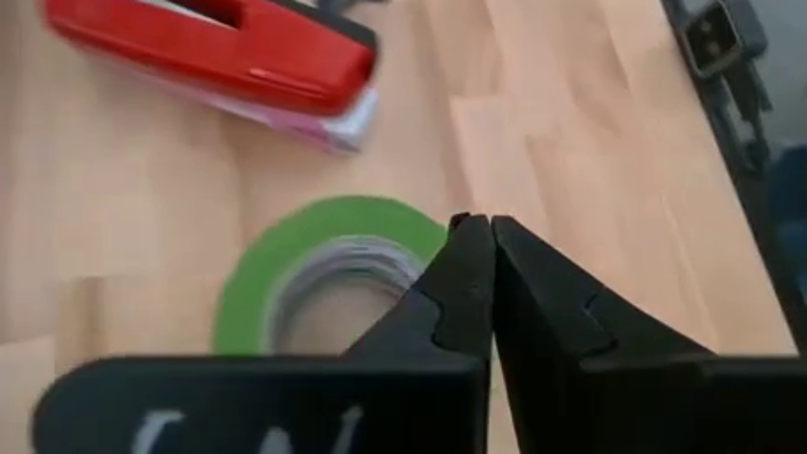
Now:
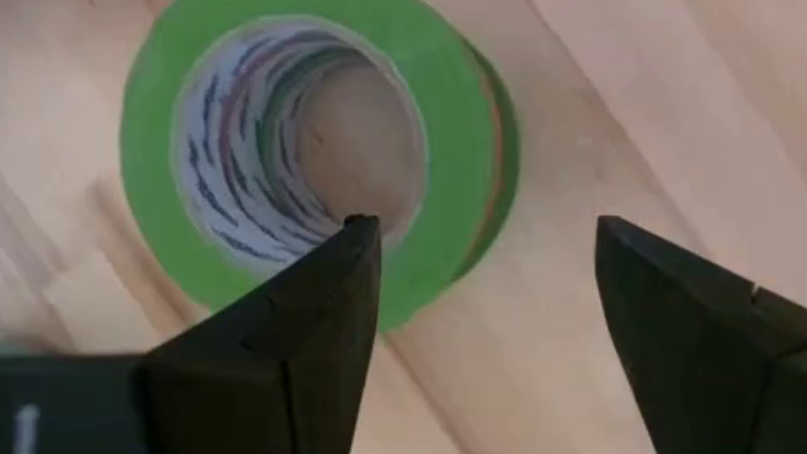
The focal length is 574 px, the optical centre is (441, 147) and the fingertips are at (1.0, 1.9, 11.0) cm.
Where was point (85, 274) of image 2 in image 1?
[18, 352]
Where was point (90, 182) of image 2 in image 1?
[91, 275]
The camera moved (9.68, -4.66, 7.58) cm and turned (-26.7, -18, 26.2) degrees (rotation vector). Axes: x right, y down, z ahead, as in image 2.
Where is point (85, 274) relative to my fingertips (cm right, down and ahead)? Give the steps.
Same point in image 1: (18, 352)
Lens distortion: small
With the camera's turn undone = (18, 352) rotated by (26.7, 18, -26.2) degrees = (319, 168)
Disparity in x = 319 - 85 = 234 px
Pixels from centre = 319 - 441 = -122 px
Depth = (focal length * move right - pixels from centre * move ahead) / disparity = (574 * 9.68 - (-122) * 7.58) / 234 = (5556.32 - (-924.76)) / 234 = 6481.08 / 234 = 27.7 cm
Right of the camera ≈ -17.4 cm
Down from the camera ≈ 6.2 cm
From the fingertips = (right, down, depth) - fingertips = (-17.4, 6.2, 27.7) - (1.0, 1.9, 11.0) = (-18.4, 4.3, 16.7) cm
If I closed now, would that point be between the fingertips? no
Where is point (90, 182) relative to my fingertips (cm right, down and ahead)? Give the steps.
Same point in image 1: (91, 275)
Lens distortion: small
With the camera's turn undone = (91, 275) rotated by (26.7, 18, -26.2) degrees = (330, 95)
Disparity in x = 330 - 90 = 240 px
Pixels from centre = 330 - 441 = -111 px
Depth = (focal length * move right - pixels from centre * move ahead) / disparity = (574 * 9.68 - (-111) * 7.58) / 240 = (5556.32 - (-841.38)) / 240 = 6397.7 / 240 = 26.7 cm
Right of the camera ≈ -16.5 cm
Down from the camera ≈ 1.7 cm
From the fingertips = (right, down, depth) - fingertips = (-16.5, 1.7, 26.7) - (1.0, 1.9, 11.0) = (-17.5, -0.2, 15.7) cm
If I closed now, would that point be between the fingertips? no
